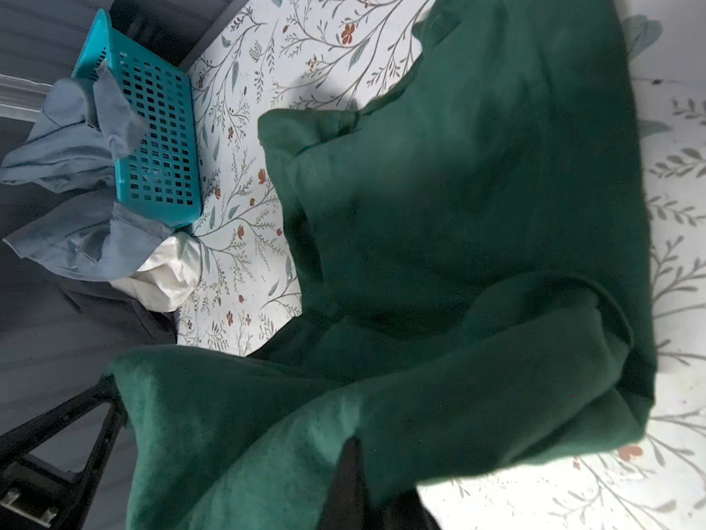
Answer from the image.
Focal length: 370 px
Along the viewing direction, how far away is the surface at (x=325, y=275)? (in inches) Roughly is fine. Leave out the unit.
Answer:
11
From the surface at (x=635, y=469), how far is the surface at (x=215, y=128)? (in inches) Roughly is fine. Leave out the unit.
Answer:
20
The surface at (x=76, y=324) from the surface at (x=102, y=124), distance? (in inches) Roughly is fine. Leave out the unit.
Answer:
16
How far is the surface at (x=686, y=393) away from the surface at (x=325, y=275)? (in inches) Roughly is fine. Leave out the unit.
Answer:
9
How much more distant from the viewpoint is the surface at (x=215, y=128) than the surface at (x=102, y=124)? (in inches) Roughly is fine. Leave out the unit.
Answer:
3
